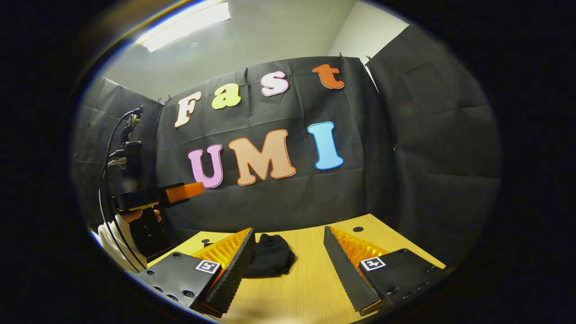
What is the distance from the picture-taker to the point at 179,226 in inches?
29.03

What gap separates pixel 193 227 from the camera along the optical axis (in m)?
0.75

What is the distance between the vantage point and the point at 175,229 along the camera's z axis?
0.73 m

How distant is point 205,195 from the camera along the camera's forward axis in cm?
72.8
